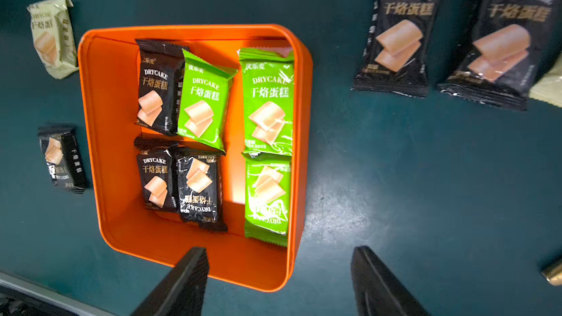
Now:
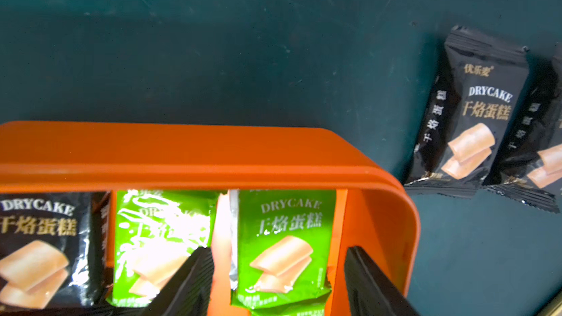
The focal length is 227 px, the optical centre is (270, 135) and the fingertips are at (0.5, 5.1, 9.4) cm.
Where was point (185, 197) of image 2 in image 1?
[213, 76]
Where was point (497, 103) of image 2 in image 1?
[419, 1]
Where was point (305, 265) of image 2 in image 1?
[281, 127]
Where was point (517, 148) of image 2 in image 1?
[461, 45]
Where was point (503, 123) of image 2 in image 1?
[427, 18]
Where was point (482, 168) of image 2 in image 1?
[416, 60]
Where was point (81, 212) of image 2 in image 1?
[169, 78]
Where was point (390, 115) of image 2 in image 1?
[342, 28]
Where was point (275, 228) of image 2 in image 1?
[261, 95]
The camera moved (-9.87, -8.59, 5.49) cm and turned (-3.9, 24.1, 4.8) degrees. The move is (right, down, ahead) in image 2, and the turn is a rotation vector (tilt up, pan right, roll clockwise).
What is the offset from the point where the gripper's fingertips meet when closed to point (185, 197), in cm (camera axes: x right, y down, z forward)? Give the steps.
Same point in image 1: (213, 76)
Lens distortion: small, but non-square pixels can throw off triangulation
Depth by eye ≈ 11.1 cm
Right of the camera ≈ -4.2 cm
Down from the camera ≈ 2.8 cm
From the fingertips = (right, down, depth) - fingertips = (-4.2, 2.8, 11.1) - (0.5, 5.1, 9.4) = (-4.7, -2.3, 1.7) cm
Between the fingers? no
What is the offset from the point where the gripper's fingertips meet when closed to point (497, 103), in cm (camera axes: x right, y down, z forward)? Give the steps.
Same point in image 1: (419, 1)
Lens distortion: small
With the camera's turn undone = (419, 1) rotated by (3.9, -24.1, -4.8) degrees = (300, -6)
Disparity in x = 300 - 497 = -197 px
Pixels from centre = 300 - 270 = 30 px
Depth = (focal length * move right - pixels from centre * move ahead) / disparity = (227 * (-9.87) - 30 * 5.49) / (-197) = (-2240.49 - 164.7) / (-197) = -2405.19 / (-197) = 12.2 cm
Right of the camera = (x - centre x) * depth / focal length = (497 - 270) * 12.2 / 227 = 12.2 cm
Down from the camera = (y - centre y) * depth / focal length = (103 - 135) * 12.2 / 227 = -1.7 cm
From the fingertips = (right, down, depth) - fingertips = (12.2, -1.7, 12.2) - (0.5, 5.1, 9.4) = (11.7, -6.8, 2.8) cm
Between the fingers? no
